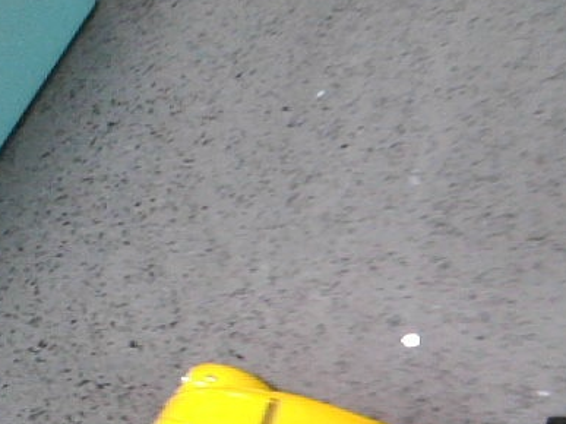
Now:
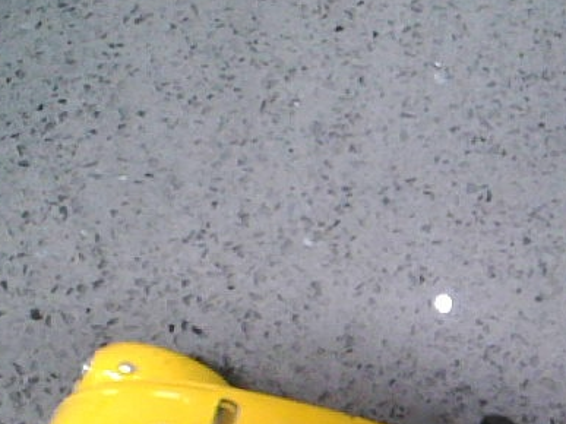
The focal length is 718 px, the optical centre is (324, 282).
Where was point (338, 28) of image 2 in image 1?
[343, 146]
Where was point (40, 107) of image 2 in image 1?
[137, 204]
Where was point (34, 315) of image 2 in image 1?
[132, 344]
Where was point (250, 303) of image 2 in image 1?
[276, 338]
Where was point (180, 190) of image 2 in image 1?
[230, 260]
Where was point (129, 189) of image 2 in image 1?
[195, 259]
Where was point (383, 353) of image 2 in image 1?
[367, 374]
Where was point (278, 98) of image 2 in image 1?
[299, 196]
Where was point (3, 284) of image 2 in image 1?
[112, 323]
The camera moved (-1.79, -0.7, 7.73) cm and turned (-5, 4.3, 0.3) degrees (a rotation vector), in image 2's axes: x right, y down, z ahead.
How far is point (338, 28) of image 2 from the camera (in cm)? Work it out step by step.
Match in image 1: (343, 146)
Lens distortion: small
With the camera's turn undone = (343, 146) rotated by (5, -4.3, -0.3) degrees = (288, 80)
Shift in y = 80 - 28 = 52 px
Pixels from centre = 80 - 282 = -202 px
Depth = (focal length · move down - pixels from centre · move ahead) / shift = (718 · (-0.7) - (-202) · 7.73) / 52 = (-502.6 - (-1561.46)) / 52 = 1058.86 / 52 = 20.4 cm
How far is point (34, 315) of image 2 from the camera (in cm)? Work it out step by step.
Match in image 1: (132, 344)
Lens distortion: small
With the camera's turn undone = (132, 344) rotated by (5, -4.3, -0.3) degrees = (74, 283)
Shift in x = 74 - 34 = 40 px
Pixels from centre = 74 - 324 = -250 px
Depth = (focal length · move right - pixels from centre · move ahead) / shift = (718 · (-1.79) - (-250) · 7.73) / 40 = (-1285.22 - (-1932.5)) / 40 = 647.28 / 40 = 16.2 cm
